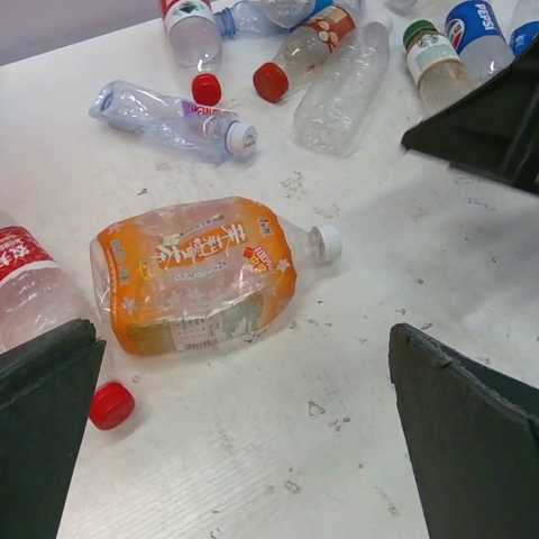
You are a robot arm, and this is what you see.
Q1. Suppose the red cap near (112,401) moved straight down the image without any sideways drift. Would it end up in the left half of the frame?
A1. Yes

Q2. Which of left or right would make the claim 'the red cap near (112,401) isn't on the gripper's ___' the truth, judging by the camera view?
A2. Right

